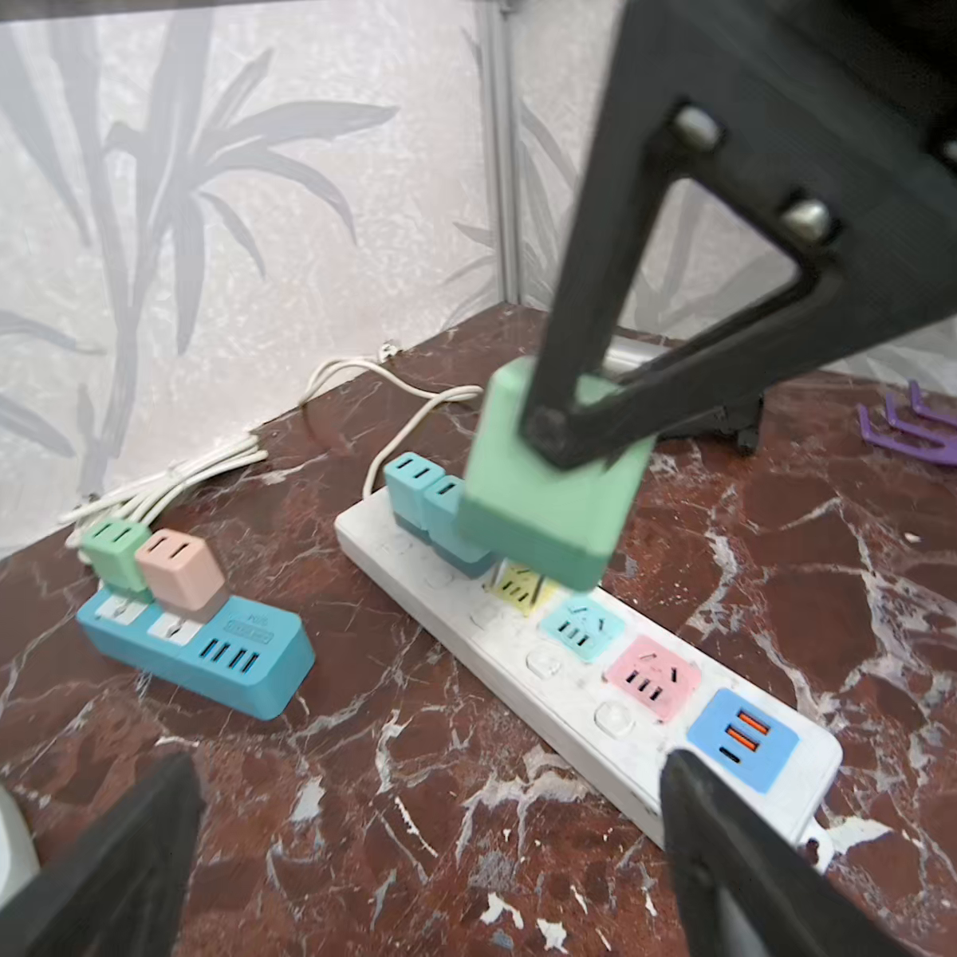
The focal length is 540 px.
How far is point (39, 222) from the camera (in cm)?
44.9
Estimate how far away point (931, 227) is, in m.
0.072
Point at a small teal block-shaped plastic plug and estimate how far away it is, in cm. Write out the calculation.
Position in the image: (547, 516)
Edges: (476, 437), (628, 509)
Size in the image = sqrt((628 - 476)**2 + (509 - 437)**2) = 168 px
Real size ~ 4.2 cm
Distance = focal length * real size / size in the image = 540 * 4.2 / 168 = 13.5 cm
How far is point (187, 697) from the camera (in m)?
0.330
